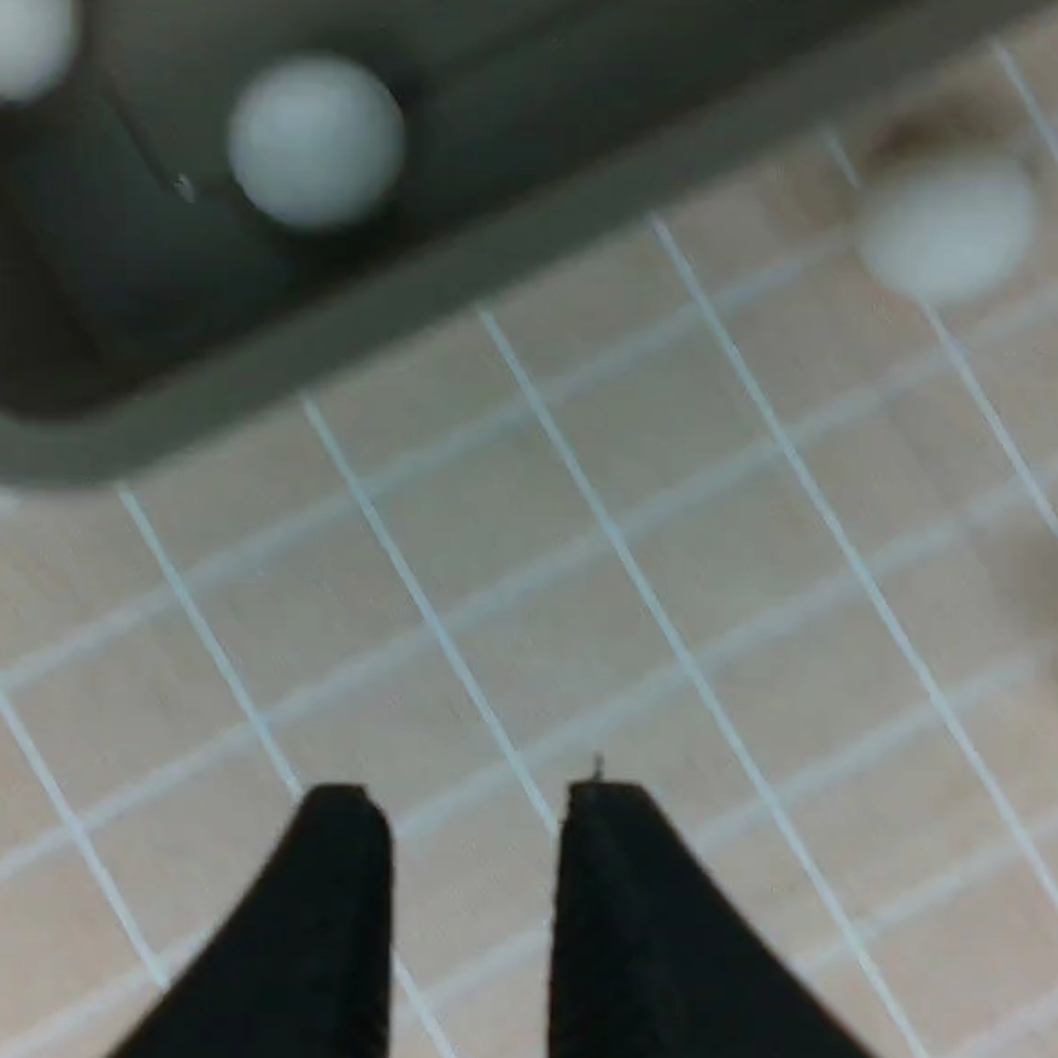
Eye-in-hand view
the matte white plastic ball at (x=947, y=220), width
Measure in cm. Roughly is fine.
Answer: 4 cm.
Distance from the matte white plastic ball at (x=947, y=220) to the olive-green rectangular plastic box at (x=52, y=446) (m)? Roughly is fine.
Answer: 0.20 m.
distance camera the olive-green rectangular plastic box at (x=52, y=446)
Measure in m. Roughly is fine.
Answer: 0.29 m.
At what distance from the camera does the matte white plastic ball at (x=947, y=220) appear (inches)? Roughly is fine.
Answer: 15 in.
